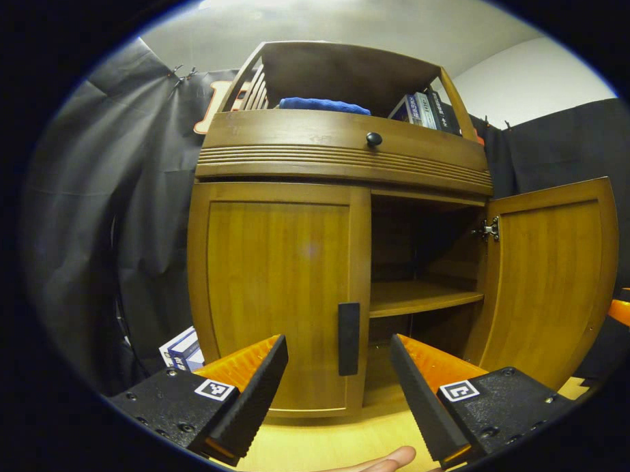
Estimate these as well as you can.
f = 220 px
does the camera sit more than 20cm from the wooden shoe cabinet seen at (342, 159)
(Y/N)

Y.

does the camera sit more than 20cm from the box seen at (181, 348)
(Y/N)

Y.

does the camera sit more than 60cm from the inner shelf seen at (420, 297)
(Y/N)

N.

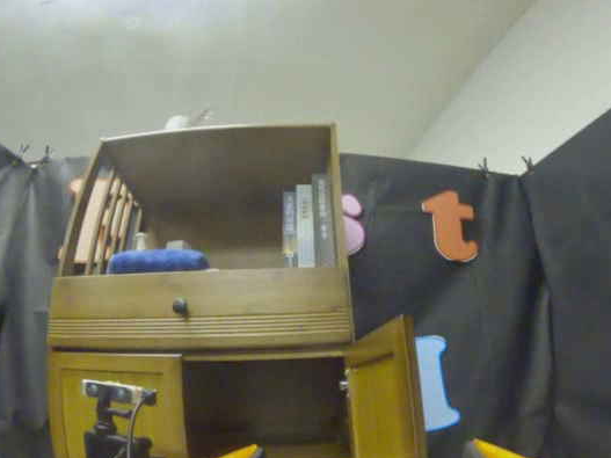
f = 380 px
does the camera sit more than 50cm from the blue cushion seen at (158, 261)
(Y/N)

Y.

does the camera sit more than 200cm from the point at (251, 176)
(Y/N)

N.

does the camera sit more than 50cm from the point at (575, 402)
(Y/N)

Y.

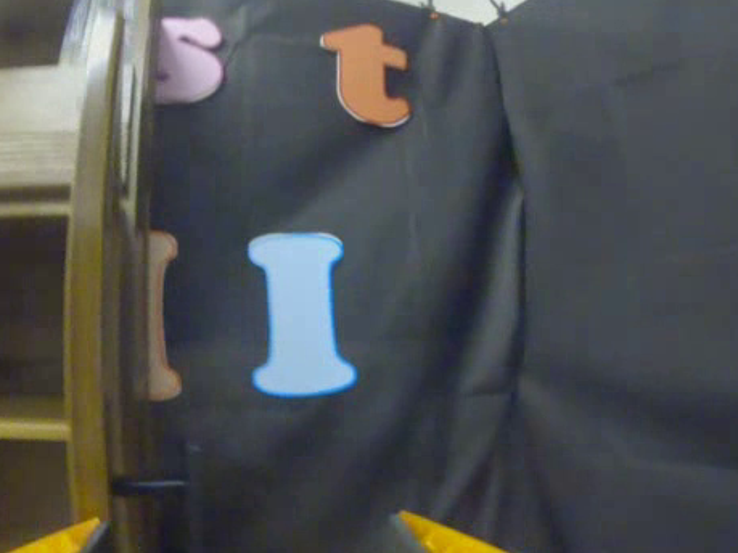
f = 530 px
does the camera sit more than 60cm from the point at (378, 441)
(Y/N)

Y.

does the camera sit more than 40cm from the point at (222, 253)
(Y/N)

Y.

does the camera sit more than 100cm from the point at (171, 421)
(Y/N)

N.

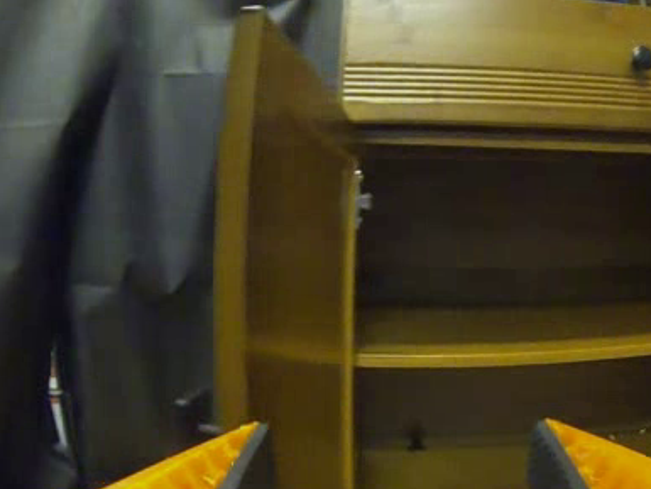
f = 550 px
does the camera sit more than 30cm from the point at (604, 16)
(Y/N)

Y.

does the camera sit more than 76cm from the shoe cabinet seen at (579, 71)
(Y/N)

N.

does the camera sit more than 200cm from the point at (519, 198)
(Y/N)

N.

